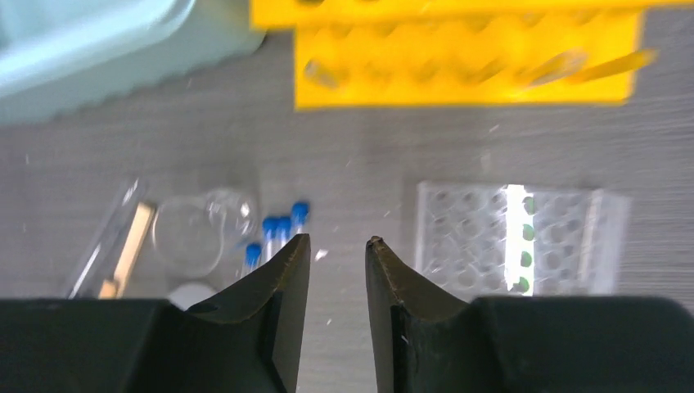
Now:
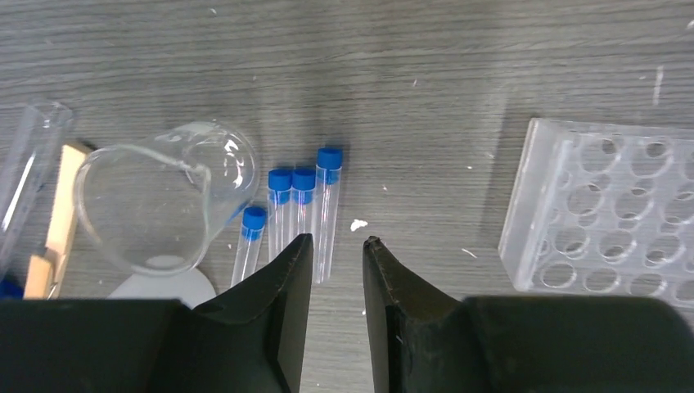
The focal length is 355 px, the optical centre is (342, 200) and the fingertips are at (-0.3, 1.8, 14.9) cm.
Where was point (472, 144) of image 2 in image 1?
[386, 199]
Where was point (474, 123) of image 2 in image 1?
[385, 186]
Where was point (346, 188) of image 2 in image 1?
[311, 229]
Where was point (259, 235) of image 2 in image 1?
[256, 262]
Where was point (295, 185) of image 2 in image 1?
[279, 227]
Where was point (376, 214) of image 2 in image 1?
[331, 247]
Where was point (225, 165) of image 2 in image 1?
[236, 216]
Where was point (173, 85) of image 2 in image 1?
[208, 168]
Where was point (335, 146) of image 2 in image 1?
[304, 202]
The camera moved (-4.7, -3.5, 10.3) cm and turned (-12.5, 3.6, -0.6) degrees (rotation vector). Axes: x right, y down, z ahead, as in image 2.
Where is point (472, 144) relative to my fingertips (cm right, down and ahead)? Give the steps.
Match in image 1: (386, 199)
Lens distortion: small
With the camera's turn undone = (386, 199) rotated by (12.5, -3.6, 0.6) degrees = (365, 121)
Shift in x = 365 - 472 = -107 px
Pixels from centre = 365 - 342 = 23 px
Depth = (focal length × move right - pixels from centre × move ahead) / shift = (355 × (-4.7) - 23 × 10.3) / (-107) = (-1668.5 - 236.9) / (-107) = -1905.4 / (-107) = 17.8 cm
Right of the camera = (x - centre x) × depth / focal length = (472 - 342) × 17.8 / 355 = 6.5 cm
Down from the camera = (y - centre y) × depth / focal length = (144 - 200) × 17.8 / 355 = -2.8 cm
From the fingertips = (right, down, depth) - fingertips = (6.5, -2.8, 17.8) - (-0.3, 1.8, 14.9) = (6.8, -4.6, 2.9) cm
Would the fingertips close on that exact spot? no
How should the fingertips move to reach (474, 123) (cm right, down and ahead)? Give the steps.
Match in image 1: (385, 186)
Lens distortion: small
With the camera's turn undone = (385, 186) rotated by (12.5, -3.6, 0.6) degrees = (364, 107)
Shift in x = 364 - 474 = -110 px
Pixels from centre = 364 - 342 = 22 px
Depth = (focal length × move right - pixels from centre × move ahead) / shift = (355 × (-4.7) - 22 × 10.3) / (-110) = (-1668.5 - 226.6) / (-110) = -1895.1 / (-110) = 17.2 cm
Right of the camera = (x - centre x) × depth / focal length = (474 - 342) × 17.2 / 355 = 6.4 cm
Down from the camera = (y - centre y) × depth / focal length = (123 - 200) × 17.2 / 355 = -3.7 cm
From the fingertips = (right, down, depth) - fingertips = (6.4, -3.7, 17.2) - (-0.3, 1.8, 14.9) = (6.7, -5.5, 2.3) cm
Would the fingertips close on that exact spot? no
